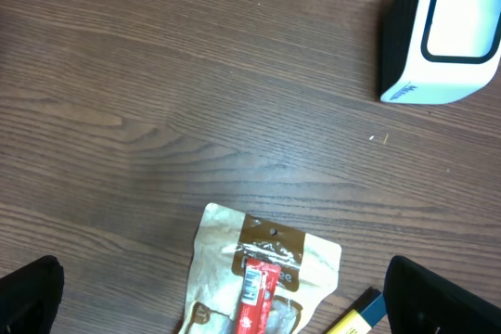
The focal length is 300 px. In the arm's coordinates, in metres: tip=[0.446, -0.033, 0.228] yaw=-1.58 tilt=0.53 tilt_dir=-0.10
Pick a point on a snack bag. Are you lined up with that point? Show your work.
Snack bag: pixel (237, 237)
Spot straight below the gripper: (206, 214)
Error right in the image ≈ 0.032 m
Error up in the image ≈ -0.023 m
Image right, in the arm's axes = (cos(yaw), sin(yaw)) = (cos(-1.58), sin(-1.58)) = (-0.009, -1.000)
Image up, in the arm's axes = (-sin(yaw), cos(yaw)) = (1.000, -0.009)
Move = error right * image right + error up * image up = 0.032 * (-0.009, -1.000) + (-0.023) * (1.000, -0.009) = (-0.023, -0.032) m
Goal = tip + move = (0.446, -0.033) + (-0.023, -0.032) = (0.423, -0.065) m
Length of the move = sqrt((-0.023)^2 + (-0.032)^2) = 0.039 m
Lined up (within 0.02 m)? 0.039 >= 0.02, so no
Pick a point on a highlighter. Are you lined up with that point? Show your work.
Highlighter: pixel (363, 316)
Spot straight below the gripper: (206, 214)
Error right in the image ≈ 0.165 m
Error up in the image ≈ -0.104 m
Image right, in the arm's axes = (cos(yaw), sin(yaw)) = (cos(-1.58), sin(-1.58)) = (-0.009, -1.000)
Image up, in the arm's axes = (-sin(yaw), cos(yaw)) = (1.000, -0.009)
Move = error right * image right + error up * image up = 0.165 * (-0.009, -1.000) + (-0.104) * (1.000, -0.009) = (-0.105, -0.164) m
Goal = tip + move = (0.446, -0.033) + (-0.105, -0.164) = (0.341, -0.197) m
Length of the move = sqrt((-0.105)^2 + (-0.164)^2) = 0.195 m
Lined up (within 0.02 m)? 0.195 >= 0.02, so no
